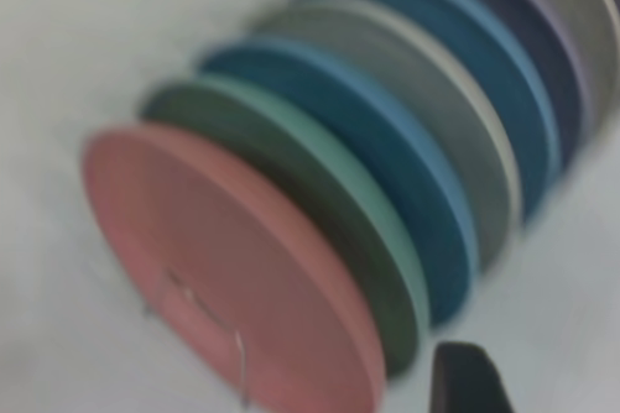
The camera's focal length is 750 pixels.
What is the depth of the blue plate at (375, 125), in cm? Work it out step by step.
Physical size ≈ 14.6 cm
Opposite edges: (259, 39), (474, 274)
Size in pixels = √((474 − 259)² + (274 − 39)²) = 319 px
Distance = focal length × physical size / size in pixels = 750 × 14.6 / 319 = 34.3 cm
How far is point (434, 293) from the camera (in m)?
0.357
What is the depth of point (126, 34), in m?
0.565
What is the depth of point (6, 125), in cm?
52.2
